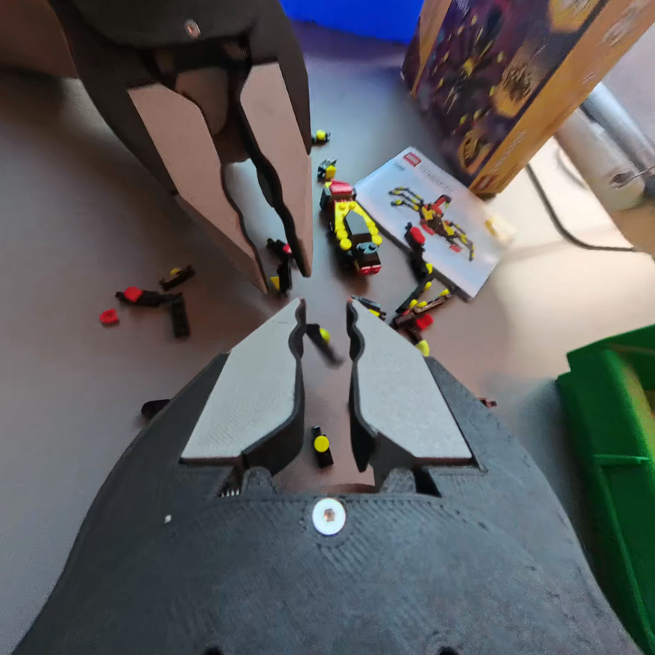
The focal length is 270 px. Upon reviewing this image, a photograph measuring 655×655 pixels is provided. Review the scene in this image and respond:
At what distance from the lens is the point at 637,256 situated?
28.0cm

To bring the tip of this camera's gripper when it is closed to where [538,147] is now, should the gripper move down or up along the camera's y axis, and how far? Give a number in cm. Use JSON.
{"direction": "up", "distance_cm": 13.6}

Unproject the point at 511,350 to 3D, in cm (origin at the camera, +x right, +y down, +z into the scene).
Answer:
(13.8, 1.7, 20.6)

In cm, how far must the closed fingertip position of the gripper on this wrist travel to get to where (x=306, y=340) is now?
3.7

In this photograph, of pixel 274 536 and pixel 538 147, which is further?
pixel 538 147

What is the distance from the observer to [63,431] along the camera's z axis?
0.135m

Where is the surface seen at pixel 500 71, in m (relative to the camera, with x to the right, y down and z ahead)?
(0.133, -0.197, 0.211)

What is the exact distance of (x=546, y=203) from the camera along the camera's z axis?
28.6cm

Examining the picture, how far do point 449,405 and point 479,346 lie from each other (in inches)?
5.82

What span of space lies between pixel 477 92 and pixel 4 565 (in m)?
0.413

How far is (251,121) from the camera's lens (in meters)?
0.131

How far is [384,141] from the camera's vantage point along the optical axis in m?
0.275

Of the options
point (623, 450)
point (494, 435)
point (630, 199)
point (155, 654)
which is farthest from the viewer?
point (630, 199)

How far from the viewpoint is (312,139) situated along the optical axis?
25.3 cm

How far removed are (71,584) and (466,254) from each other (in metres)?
0.267

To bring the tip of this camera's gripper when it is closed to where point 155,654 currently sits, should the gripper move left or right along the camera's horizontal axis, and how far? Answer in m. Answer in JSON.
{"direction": "left", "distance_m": 0.022}

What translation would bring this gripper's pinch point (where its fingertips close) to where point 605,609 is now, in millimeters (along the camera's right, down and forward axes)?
(44, 58, -110)

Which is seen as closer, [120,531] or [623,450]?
[120,531]

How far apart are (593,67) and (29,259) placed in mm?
374

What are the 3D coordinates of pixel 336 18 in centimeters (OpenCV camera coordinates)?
(1.1, -37.3, 33.2)

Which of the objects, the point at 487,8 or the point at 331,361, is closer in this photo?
the point at 331,361

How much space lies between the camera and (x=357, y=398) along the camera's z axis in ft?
0.257

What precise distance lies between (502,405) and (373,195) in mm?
189

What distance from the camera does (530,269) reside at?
24.4cm

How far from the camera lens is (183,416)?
0.073 m

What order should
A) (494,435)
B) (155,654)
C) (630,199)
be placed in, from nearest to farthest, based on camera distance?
1. (155,654)
2. (494,435)
3. (630,199)

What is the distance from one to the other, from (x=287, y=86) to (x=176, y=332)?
0.141 m
